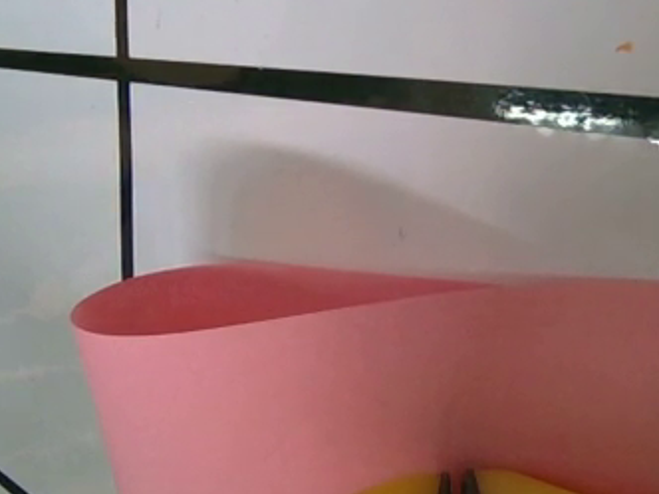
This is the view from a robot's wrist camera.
### Depth of the sheet at <306, 411> from the viewer (cm)? Leave out the unit.
9.8

### what depth is the surface at <298, 237> at
(Unit: cm) Leave out the unit.
11.1

### Is the surface at <58, 153> or the surface at <582, 276> the nearer one?
surface at <582, 276>

### checking depth order, the surface at <86, 209> or the surface at <598, 116> nearer the camera?
surface at <598, 116>

### Along the viewing direction, how far away is the surface at <570, 151> (cm)? Leave out the unit.
7.8

### Is the surface at <332, 268> less than 20 centimetres out from the lens?
Yes

